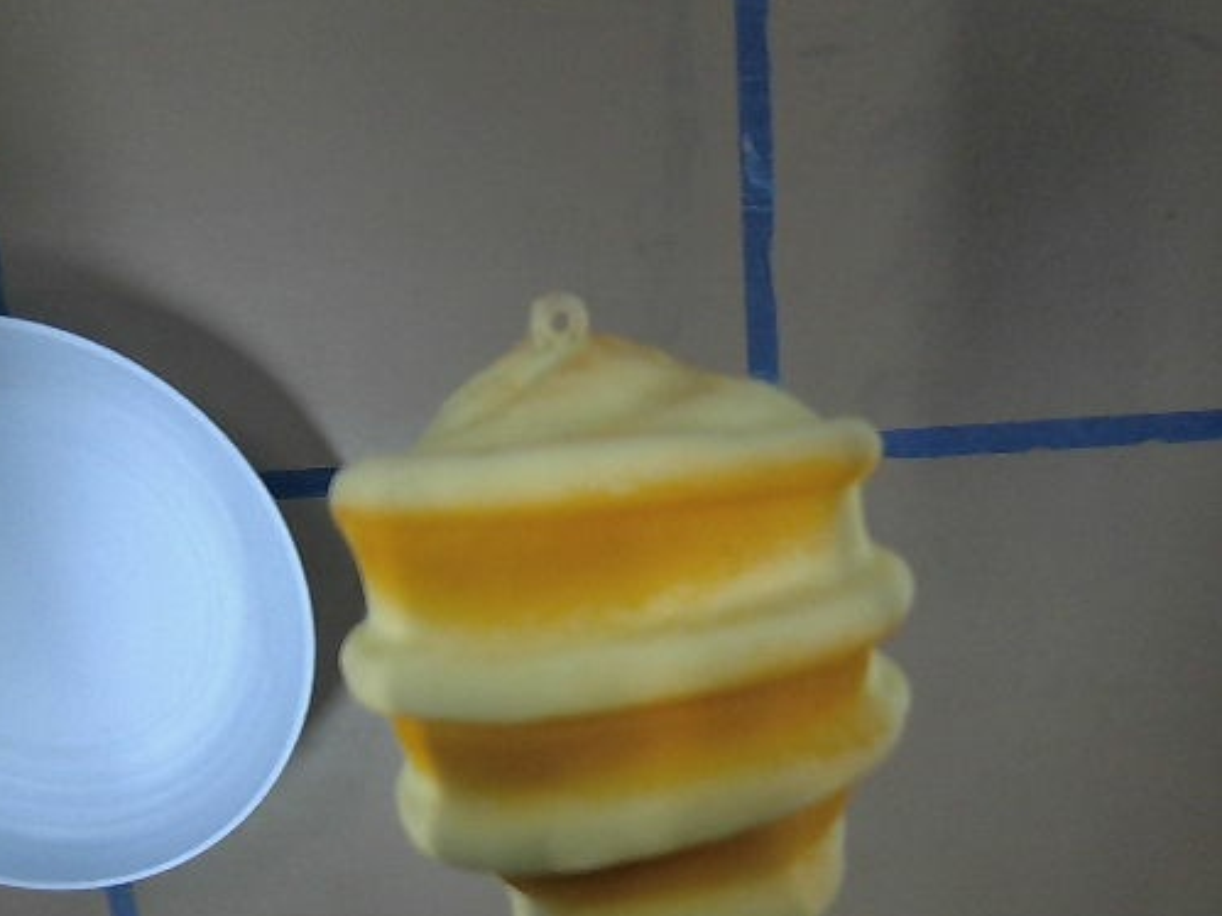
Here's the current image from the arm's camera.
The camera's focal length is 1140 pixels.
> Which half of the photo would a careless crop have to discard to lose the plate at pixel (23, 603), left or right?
left
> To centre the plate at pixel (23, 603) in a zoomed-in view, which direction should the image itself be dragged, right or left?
right
